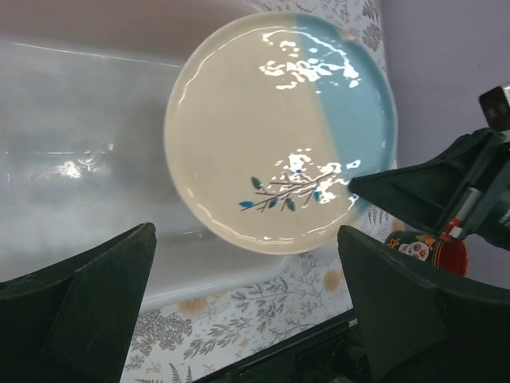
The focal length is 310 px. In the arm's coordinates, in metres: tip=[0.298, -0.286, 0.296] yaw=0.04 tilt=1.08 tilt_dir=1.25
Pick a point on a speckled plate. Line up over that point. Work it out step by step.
Speckled plate: at (280, 111)
Spot straight below the gripper: (122, 227)
Offset right in the image: about 0.083 m
Offset up in the image: about 0.100 m
Image right, in the arm's axes = (cos(yaw), sin(yaw)) = (cos(0.04), sin(0.04)) = (0.999, 0.040)
Image up, in the arm's axes = (-sin(yaw), cos(yaw)) = (-0.040, 0.999)
Move = offset right * image right + offset up * image up = 0.083 * (0.999, 0.040) + 0.100 * (-0.040, 0.999) = (0.079, 0.103) m
Target = tip + move = (0.298, -0.286) + (0.079, 0.103) = (0.377, -0.183) m
Distance to move = sqrt(0.079^2 + 0.103^2) = 0.130 m
Lined up before the move (within 0.02 m)? 0.130 >= 0.02, so no
